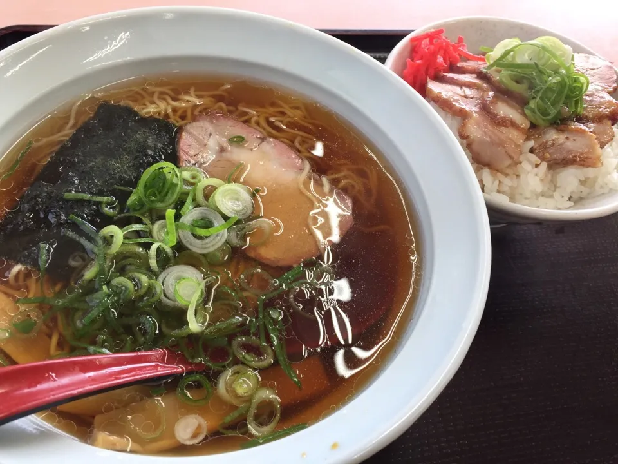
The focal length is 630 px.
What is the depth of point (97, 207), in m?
0.231
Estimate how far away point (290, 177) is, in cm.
25.7
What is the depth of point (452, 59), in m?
0.294
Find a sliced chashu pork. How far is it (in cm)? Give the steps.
Position in the image: (271, 185)
Opposite edges: (196, 120), (333, 243)
Span in pixels = √((333 - 196)² + (243 - 120)²) = 184 px
Real span ≈ 7.5 cm
Depth = focal length × real span / span in pixels = 630 × 7.5 / 184 = 25.7 cm
